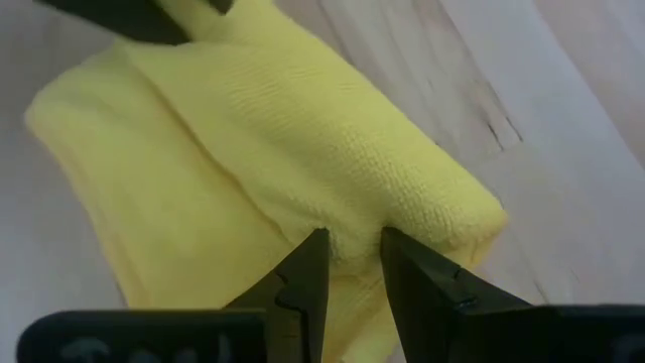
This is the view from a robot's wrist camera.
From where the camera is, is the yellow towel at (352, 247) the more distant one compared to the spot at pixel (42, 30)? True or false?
false
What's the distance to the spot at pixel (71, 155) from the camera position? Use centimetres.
around 12.5 cm
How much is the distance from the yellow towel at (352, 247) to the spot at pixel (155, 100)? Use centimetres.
around 9.3 cm
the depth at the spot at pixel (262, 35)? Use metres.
around 0.118 m
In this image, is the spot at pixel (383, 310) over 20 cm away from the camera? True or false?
false
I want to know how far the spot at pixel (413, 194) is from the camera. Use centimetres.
around 10.3 cm
